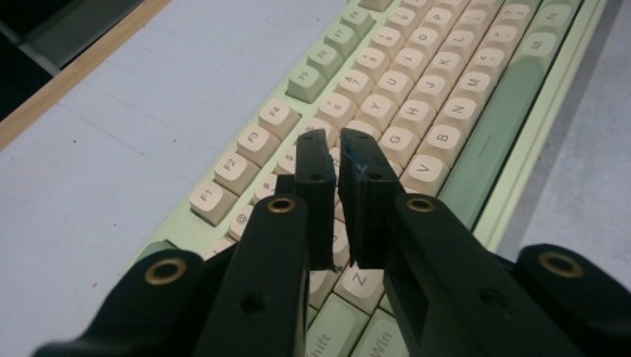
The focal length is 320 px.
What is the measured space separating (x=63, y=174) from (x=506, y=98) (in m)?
0.31

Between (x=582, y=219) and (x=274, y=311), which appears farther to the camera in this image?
(x=582, y=219)

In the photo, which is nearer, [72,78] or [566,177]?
[566,177]

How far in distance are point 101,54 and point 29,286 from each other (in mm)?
274

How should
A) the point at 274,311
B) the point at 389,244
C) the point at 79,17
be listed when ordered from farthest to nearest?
the point at 79,17 > the point at 389,244 > the point at 274,311

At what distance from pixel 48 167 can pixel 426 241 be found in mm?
317

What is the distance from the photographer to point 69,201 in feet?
0.78

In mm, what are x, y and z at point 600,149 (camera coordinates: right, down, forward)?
(141, -14, 158)

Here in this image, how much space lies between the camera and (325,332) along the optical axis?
120 mm

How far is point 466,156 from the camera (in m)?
0.14

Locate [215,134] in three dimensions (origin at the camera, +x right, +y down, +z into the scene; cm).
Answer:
(-7.2, -3.2, 23.5)

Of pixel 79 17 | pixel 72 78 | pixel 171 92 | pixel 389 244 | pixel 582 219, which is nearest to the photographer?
pixel 389 244

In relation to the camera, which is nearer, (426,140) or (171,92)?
(426,140)

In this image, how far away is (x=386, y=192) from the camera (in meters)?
0.08

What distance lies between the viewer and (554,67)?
0.536 ft

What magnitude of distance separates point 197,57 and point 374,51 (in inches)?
7.18

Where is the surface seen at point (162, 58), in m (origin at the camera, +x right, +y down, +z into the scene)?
(-0.145, -0.114, 0.307)

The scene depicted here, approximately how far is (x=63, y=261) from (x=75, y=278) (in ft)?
0.07

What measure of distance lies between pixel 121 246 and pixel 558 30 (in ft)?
0.92

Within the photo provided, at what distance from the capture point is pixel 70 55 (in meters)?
1.32

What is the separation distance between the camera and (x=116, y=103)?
289mm

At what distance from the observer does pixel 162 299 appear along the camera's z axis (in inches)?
2.16

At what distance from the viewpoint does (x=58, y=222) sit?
0.753 feet
